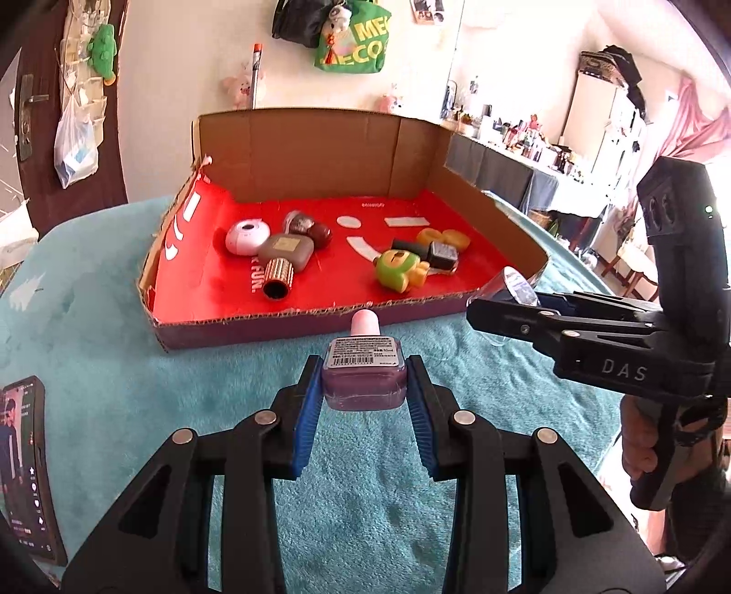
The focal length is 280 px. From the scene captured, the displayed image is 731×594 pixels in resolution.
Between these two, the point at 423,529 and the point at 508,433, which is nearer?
the point at 508,433

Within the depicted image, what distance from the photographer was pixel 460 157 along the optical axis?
56.81 inches

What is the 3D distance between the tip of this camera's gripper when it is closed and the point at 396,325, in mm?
113

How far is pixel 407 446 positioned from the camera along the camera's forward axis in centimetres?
16.1

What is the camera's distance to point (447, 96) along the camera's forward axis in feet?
4.346

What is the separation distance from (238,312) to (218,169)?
233 mm

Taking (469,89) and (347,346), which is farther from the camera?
(469,89)

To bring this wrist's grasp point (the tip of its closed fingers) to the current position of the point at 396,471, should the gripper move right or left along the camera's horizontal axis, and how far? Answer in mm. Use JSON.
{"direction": "right", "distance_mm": 21}

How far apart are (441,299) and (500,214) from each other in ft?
0.556

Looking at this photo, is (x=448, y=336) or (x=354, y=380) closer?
(x=354, y=380)

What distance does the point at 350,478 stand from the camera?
140mm

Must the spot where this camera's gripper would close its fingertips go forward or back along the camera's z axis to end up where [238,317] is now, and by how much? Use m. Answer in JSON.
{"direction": "forward", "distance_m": 0.037}

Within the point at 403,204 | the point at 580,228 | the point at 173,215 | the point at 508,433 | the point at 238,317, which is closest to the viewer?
the point at 508,433

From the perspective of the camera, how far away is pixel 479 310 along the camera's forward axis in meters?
0.149

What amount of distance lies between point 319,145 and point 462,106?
1558 millimetres

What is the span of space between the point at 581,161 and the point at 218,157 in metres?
2.305

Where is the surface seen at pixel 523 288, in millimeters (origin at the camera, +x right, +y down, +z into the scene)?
(98, -2, 152)

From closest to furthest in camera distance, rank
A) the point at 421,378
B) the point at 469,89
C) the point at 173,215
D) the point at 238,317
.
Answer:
1. the point at 421,378
2. the point at 238,317
3. the point at 173,215
4. the point at 469,89

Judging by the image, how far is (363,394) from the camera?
10.6cm

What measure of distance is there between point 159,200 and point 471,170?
4.891ft

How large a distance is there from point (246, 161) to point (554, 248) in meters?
0.539

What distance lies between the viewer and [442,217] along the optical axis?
400 millimetres

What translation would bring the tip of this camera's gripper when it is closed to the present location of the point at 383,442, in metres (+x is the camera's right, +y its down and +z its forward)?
(0.013, 0.061, 0.031)

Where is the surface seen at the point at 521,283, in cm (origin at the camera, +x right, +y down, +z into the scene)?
(9.7, -0.5, 15.4)

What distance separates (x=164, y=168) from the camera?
3.472ft

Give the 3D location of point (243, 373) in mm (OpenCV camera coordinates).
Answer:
(-84, 57, 181)

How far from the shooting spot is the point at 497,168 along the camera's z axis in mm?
1229
